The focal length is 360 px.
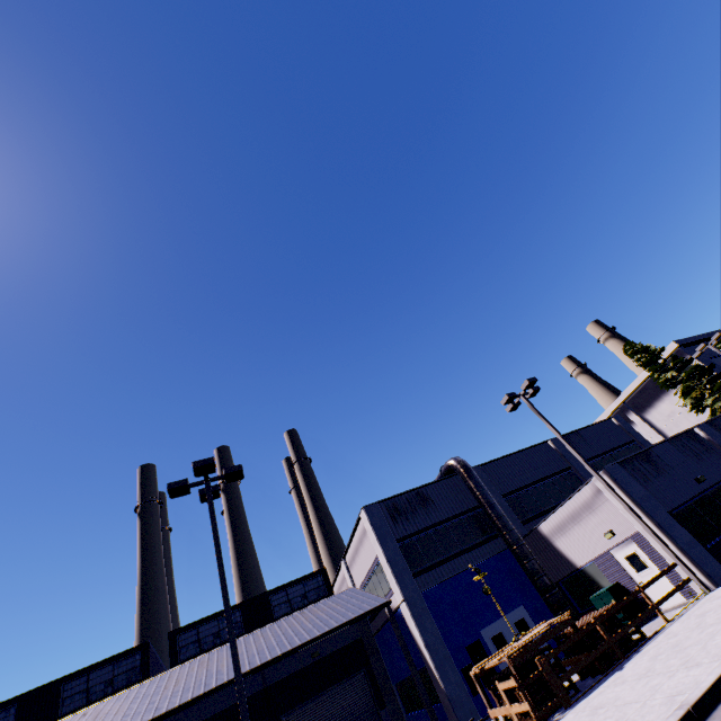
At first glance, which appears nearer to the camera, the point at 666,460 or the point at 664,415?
the point at 666,460

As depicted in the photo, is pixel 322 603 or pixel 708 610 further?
pixel 322 603

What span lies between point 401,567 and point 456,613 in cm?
333

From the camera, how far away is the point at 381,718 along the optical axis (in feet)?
65.7

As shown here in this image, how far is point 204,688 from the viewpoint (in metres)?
15.6

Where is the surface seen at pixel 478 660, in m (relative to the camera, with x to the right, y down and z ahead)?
(5.42, 13.82, 16.59)

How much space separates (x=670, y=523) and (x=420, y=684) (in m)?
13.1

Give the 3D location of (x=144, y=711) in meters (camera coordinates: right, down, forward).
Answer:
(-9.23, 15.01, 15.42)

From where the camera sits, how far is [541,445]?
89.9 feet

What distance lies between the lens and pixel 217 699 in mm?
19484

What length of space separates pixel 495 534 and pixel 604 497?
7.26 metres

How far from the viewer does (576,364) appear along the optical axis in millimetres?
61625

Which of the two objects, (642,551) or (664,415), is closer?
(642,551)

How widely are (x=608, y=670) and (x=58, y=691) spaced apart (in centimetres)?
2839

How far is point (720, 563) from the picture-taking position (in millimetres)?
13742

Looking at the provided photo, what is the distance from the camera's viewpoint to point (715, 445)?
18656 mm

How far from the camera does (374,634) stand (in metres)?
22.4

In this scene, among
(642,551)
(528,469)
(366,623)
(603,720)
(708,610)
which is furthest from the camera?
(528,469)

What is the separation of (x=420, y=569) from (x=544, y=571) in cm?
657

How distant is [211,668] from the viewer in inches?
706

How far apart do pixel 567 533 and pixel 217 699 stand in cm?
2059

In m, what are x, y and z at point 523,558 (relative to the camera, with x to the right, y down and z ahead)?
(8.86, 10.76, 19.62)

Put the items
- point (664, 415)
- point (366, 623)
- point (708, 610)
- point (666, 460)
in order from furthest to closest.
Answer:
point (664, 415)
point (366, 623)
point (666, 460)
point (708, 610)
